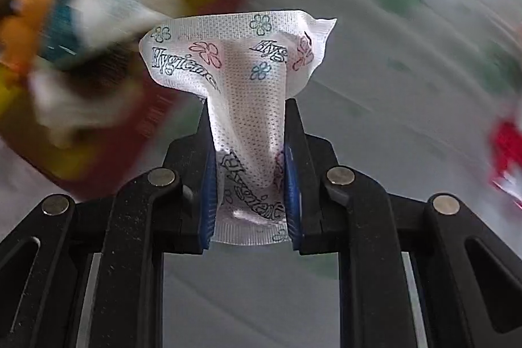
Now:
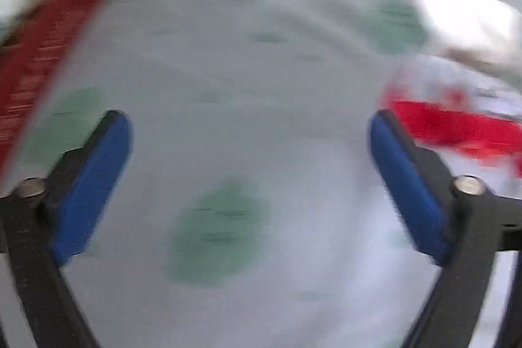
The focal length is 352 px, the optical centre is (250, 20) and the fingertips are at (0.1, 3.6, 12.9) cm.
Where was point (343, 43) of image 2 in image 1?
[461, 79]
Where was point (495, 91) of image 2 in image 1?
out of view
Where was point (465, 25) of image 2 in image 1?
out of view
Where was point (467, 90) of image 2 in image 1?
out of view
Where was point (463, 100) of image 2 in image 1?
out of view
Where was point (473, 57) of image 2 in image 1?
out of view
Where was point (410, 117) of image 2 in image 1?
[514, 149]
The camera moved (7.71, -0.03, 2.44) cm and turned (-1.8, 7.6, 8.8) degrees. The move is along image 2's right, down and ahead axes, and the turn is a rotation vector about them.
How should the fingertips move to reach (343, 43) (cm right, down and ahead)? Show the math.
In image 1: (461, 79)
Lens distortion: too large to triangulate
Depth by eye ≈ 25.2 cm
Right of the camera ≈ 6.8 cm
Down from the camera ≈ 1.7 cm
Offset = (right, down, depth) - fingertips = (6.8, 1.7, 25.2) - (0.1, 3.6, 12.9) = (6.7, -1.9, 12.3) cm
Is that point where the fingertips would close? no
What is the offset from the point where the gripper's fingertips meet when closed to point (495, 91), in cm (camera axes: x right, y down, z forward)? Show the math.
In image 1: out of view, so can't triangulate
Depth by eye ≈ 18.2 cm
Right of the camera ≈ 15.7 cm
Down from the camera ≈ 4.6 cm
Offset = (right, down, depth) - fingertips = (15.7, 4.6, 18.2) - (0.1, 3.6, 12.9) = (15.6, 1.0, 5.3) cm
Is that point where the fingertips would close? no
